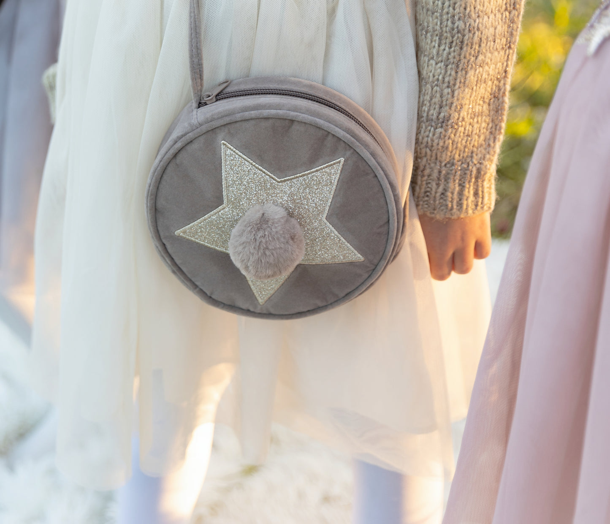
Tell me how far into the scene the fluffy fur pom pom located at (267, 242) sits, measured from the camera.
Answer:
518mm
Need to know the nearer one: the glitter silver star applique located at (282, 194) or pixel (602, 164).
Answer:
pixel (602, 164)
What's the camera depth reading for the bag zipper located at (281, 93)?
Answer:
522mm
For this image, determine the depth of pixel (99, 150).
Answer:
557mm
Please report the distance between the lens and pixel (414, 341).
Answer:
601mm
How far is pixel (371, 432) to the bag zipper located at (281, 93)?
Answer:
285mm
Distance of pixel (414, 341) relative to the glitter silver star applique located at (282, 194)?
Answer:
160mm
